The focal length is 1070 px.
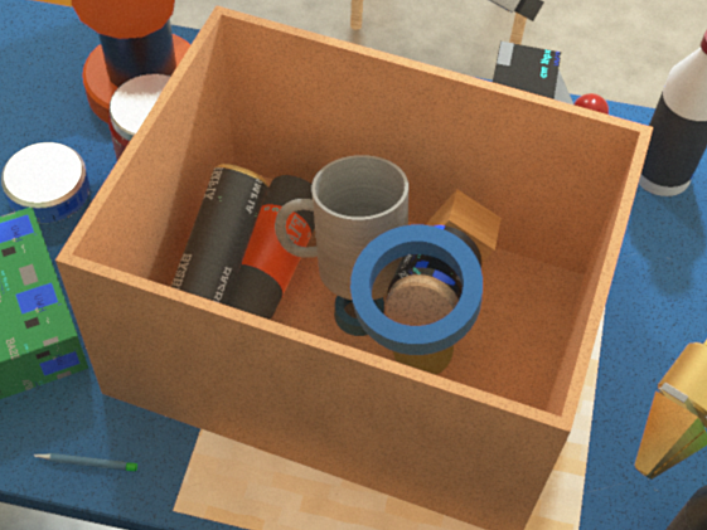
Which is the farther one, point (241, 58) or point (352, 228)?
point (241, 58)

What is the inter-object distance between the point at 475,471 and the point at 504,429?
8.4cm

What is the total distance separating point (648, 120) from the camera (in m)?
1.204

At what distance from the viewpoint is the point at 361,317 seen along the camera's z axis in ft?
2.794

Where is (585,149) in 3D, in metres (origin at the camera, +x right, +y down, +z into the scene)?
(0.203, -0.101, 0.937)

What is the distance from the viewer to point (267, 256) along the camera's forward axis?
3.300 ft

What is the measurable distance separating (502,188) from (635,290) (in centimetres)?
18.2

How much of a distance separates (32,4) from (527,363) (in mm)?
730

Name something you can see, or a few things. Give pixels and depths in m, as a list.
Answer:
- can (45, 181): 1.080 m

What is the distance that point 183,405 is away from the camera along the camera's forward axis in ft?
3.094

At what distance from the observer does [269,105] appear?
1038 mm

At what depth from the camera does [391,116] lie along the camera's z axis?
0.990 metres

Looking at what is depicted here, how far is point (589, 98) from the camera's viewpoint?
1165mm

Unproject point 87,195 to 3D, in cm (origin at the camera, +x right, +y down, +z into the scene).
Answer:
(-27.7, -7.2, 110.8)

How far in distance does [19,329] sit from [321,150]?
0.338 meters

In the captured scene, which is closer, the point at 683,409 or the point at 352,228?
the point at 683,409

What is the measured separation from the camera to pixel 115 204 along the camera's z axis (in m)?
0.860
